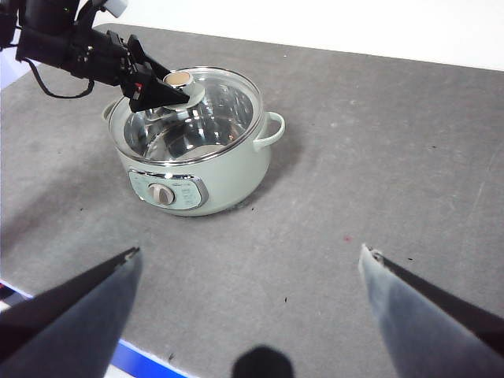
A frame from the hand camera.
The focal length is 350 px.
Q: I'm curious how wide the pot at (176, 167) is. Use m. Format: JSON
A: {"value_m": 0.220}
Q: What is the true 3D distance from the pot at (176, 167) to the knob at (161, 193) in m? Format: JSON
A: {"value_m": 0.048}
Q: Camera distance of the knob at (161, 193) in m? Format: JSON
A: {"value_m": 0.501}
